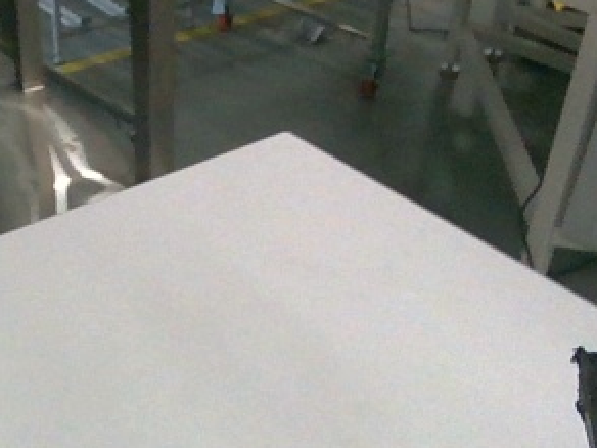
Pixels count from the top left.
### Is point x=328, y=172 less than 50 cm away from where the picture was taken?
No.

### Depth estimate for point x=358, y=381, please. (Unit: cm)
48.5

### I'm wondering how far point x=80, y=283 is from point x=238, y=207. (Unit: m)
0.140

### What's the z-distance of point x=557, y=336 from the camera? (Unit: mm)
531

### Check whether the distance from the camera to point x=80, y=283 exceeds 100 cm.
No.

